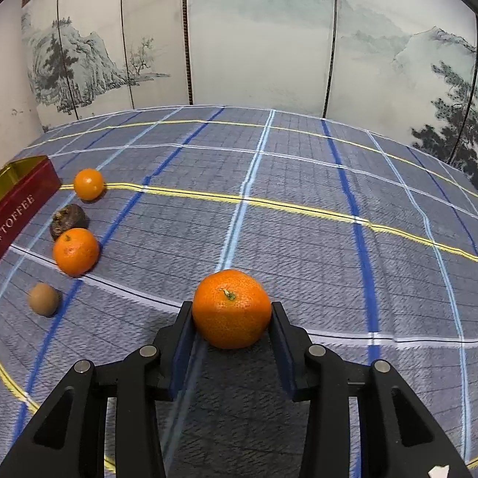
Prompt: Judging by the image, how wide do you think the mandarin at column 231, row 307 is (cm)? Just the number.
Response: 3.8

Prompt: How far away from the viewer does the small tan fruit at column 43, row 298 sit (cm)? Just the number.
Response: 11.1

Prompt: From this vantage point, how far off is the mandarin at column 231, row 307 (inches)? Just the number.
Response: 3.9

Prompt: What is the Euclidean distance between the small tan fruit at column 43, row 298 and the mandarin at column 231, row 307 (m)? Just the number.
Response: 0.127

